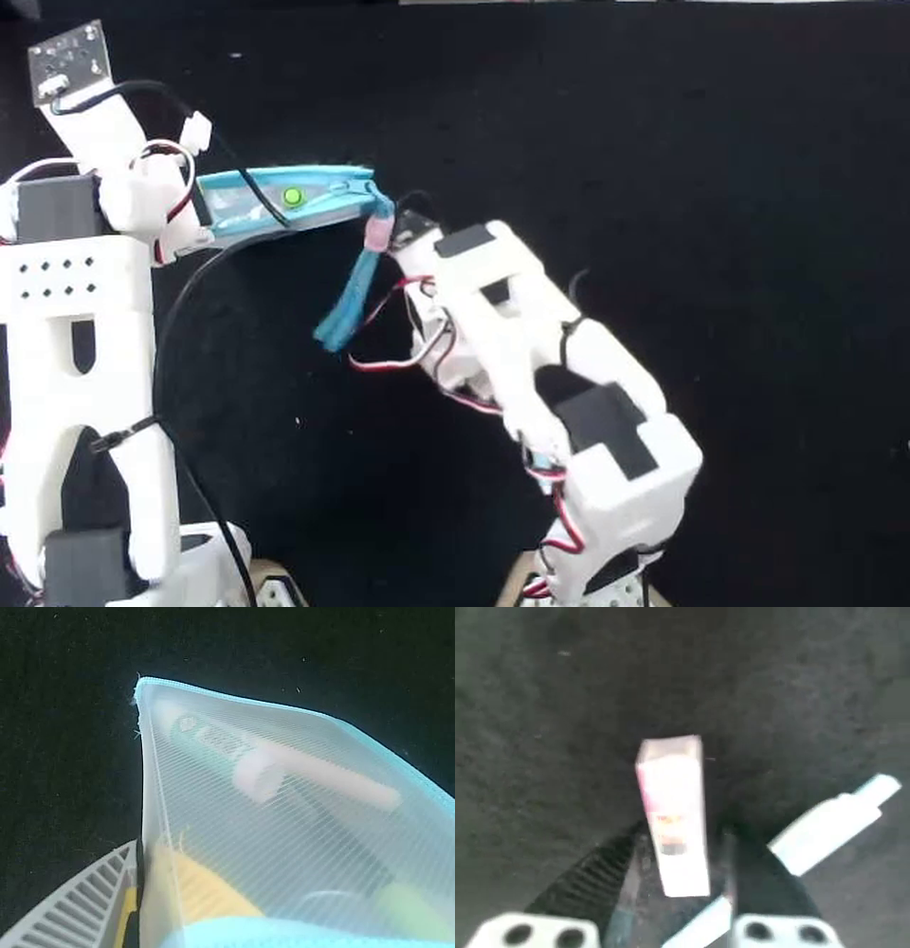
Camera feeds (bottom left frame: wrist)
(1) camera distance: the spot at (454, 620) less than the spot at (54, 864)? Yes or no?
Solution: no
(2) How much distance separates the camera from the spot at (355, 676)? Report lengths in cm.
Solution: ~28.4 centimetres
(3) What depth would a depth sensor at the camera report for the spot at (57, 739)? Report lengths in cm.
Solution: ~25.7 centimetres
(4) In this photo, does the spot at (74, 790) lie less than 10 centimetres from the point the shot was taken from? Yes or no?
Solution: no
(5) Let me know the depth of the spot at (75, 731). Report lengths in cm.
Solution: ~25.8 centimetres
(6) Tell me the distance from the viewpoint to the spot at (185, 695). Report lengths in cm.
Solution: ~26.8 centimetres
